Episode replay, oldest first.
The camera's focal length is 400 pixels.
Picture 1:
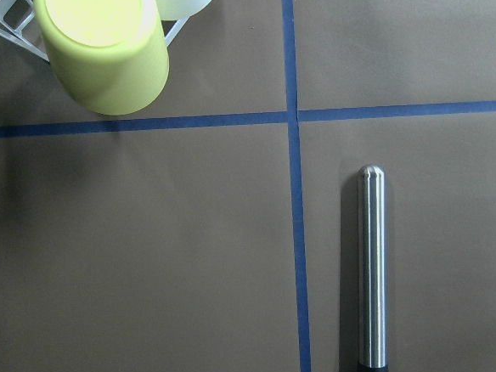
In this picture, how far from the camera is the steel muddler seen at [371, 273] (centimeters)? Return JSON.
{"value_cm": 33.4}
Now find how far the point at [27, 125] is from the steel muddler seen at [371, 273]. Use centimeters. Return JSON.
{"value_cm": 32.2}
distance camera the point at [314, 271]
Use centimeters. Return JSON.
{"value_cm": 35.2}
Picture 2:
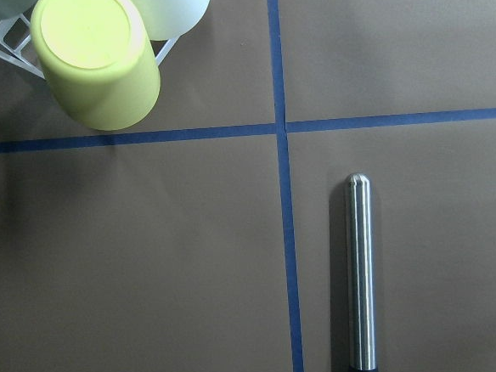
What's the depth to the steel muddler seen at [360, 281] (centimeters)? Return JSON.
{"value_cm": 34.5}
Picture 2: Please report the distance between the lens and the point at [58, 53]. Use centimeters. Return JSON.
{"value_cm": 20.0}
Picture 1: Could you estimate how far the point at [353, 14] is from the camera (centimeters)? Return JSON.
{"value_cm": 34.5}
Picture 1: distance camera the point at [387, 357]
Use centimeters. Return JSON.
{"value_cm": 35.5}
